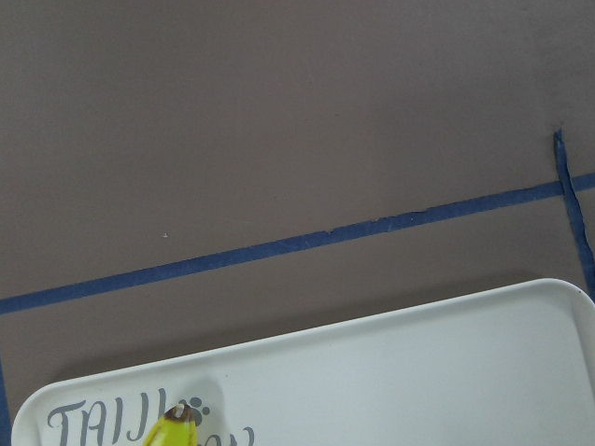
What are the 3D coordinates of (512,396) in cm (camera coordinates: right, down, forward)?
(14.0, 11.3, 28.1)

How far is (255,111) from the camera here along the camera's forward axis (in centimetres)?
30.2

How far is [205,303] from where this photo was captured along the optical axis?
0.290m

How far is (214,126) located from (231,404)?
0.612 feet

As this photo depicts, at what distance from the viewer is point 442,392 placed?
282 millimetres

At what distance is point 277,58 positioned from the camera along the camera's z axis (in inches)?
12.01

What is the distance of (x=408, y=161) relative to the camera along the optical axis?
29.8 centimetres

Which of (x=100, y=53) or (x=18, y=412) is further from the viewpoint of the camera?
(x=100, y=53)

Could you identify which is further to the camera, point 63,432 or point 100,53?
point 100,53

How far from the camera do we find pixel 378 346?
11.23 inches

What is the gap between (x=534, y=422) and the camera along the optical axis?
11.01 inches

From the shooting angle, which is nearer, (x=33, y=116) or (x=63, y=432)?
(x=63, y=432)

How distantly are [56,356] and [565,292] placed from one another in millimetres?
338

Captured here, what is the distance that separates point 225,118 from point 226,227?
0.075 meters

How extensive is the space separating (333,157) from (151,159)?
125mm

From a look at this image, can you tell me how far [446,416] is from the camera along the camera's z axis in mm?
281

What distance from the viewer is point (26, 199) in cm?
29.7

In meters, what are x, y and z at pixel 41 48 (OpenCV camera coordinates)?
(-0.181, -0.123, 0.306)

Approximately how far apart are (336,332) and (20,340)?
21.1 centimetres

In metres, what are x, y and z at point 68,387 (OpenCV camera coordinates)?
(-0.148, 0.107, 0.281)

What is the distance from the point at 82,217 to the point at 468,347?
27.2cm
